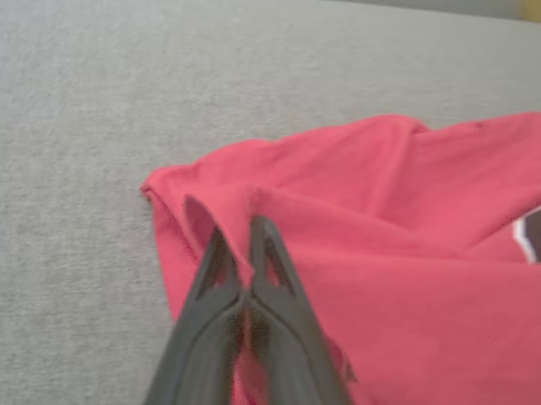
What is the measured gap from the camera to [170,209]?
174 millimetres

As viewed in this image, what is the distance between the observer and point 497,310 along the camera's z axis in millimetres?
146

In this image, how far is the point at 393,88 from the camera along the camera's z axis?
274 mm

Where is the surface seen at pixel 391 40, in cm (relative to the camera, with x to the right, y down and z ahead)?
(8.6, -11.6, 31.6)

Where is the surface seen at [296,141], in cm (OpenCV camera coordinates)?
(1.2, -2.8, 20.2)

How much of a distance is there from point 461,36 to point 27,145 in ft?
1.037

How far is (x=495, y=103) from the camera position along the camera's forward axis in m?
0.284

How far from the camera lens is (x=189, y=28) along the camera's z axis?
28.1cm

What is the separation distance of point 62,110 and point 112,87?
0.097 feet

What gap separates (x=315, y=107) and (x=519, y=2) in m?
0.510

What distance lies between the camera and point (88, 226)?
174 millimetres

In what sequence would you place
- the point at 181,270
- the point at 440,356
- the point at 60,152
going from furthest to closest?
1. the point at 60,152
2. the point at 181,270
3. the point at 440,356

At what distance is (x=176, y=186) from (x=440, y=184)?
12.2 centimetres

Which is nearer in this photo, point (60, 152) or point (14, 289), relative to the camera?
point (14, 289)

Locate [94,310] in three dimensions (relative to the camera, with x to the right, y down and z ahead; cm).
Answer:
(-6.3, 3.9, 15.5)

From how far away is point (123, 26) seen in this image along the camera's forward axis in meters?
0.269

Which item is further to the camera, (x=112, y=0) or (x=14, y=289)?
(x=112, y=0)

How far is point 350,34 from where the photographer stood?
311 mm

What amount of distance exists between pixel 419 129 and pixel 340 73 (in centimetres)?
7.3

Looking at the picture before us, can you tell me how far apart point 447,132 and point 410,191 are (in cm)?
4.0

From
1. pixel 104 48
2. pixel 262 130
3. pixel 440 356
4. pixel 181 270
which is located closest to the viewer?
pixel 440 356

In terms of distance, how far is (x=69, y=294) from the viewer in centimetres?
15.7

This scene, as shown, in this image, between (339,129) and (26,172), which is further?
(339,129)
